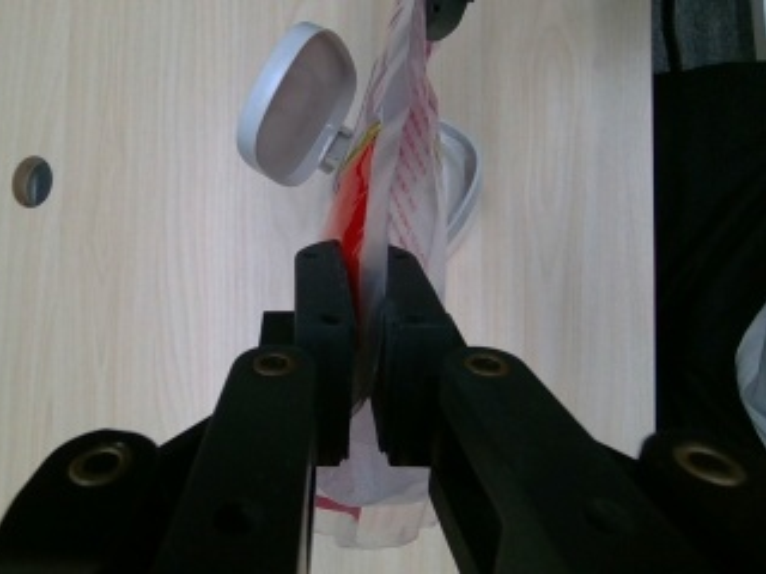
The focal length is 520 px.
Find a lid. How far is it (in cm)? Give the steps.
Location: (295, 111)
Opposite edges: (269, 175), (338, 36)
Span in pixels = √((338 - 269)² + (175 - 36)²) = 155 px
Physical span ≈ 7.3 cm
Depth = focal length · physical span / span in pixels = 520 · 7.3 / 155 = 24.5 cm
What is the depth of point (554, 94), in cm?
35.9
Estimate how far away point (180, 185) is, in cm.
44.3
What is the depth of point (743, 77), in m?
0.411
